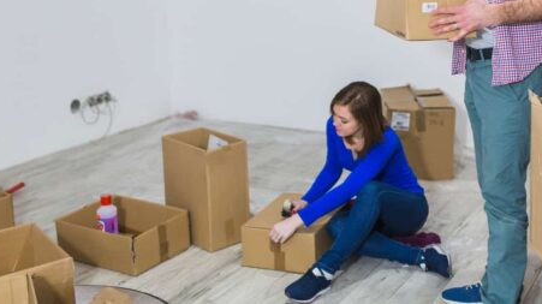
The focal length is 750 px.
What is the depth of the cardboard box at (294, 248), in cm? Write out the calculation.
Edge pixels: (240, 238), (331, 238)
Physical span ≈ 29.3 cm
Span in pixels = 331 - 240 = 91 px
Distance = focal length * physical span / span in pixels = 750 * 29.3 / 91 = 241.5 cm
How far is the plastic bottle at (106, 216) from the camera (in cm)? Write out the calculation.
Edge pixels: (106, 194), (108, 233)
Physical span ≈ 13.3 cm
Span in pixels = sqrt((108 - 106)^2 + (233 - 194)^2) = 39 px
Distance = focal length * physical span / span in pixels = 750 * 13.3 / 39 = 255.8 cm
